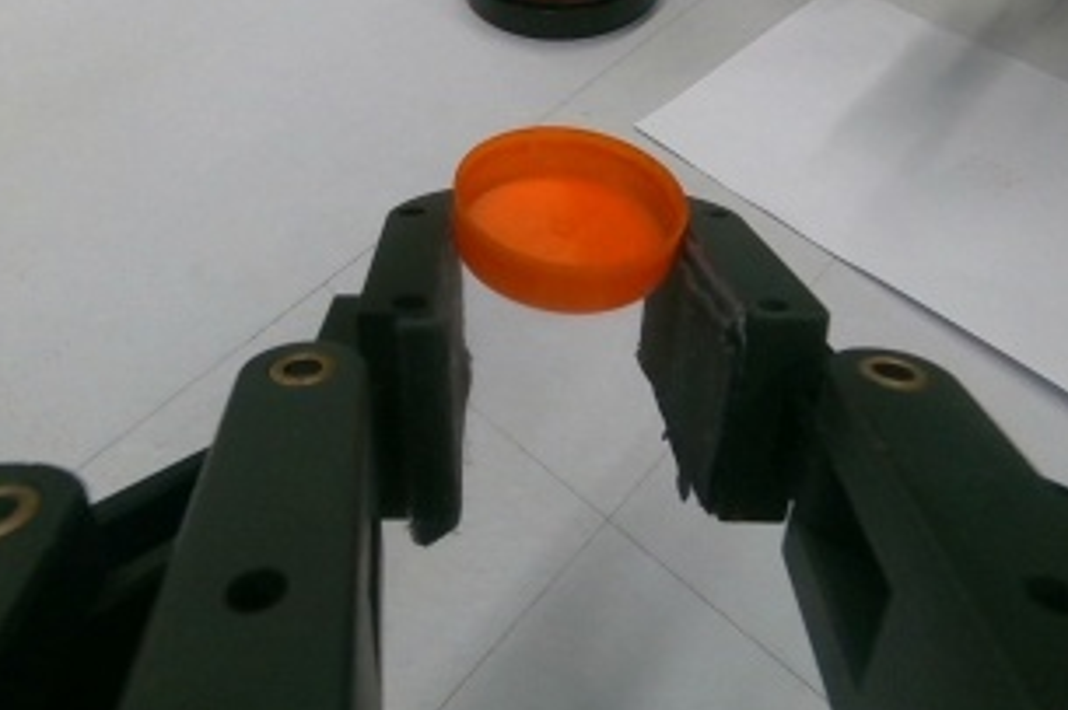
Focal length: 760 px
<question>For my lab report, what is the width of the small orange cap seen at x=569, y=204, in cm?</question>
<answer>3.2</answer>
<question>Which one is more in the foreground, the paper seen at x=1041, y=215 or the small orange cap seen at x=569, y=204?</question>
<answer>small orange cap</answer>
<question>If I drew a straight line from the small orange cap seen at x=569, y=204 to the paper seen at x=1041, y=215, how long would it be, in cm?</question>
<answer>15.2</answer>
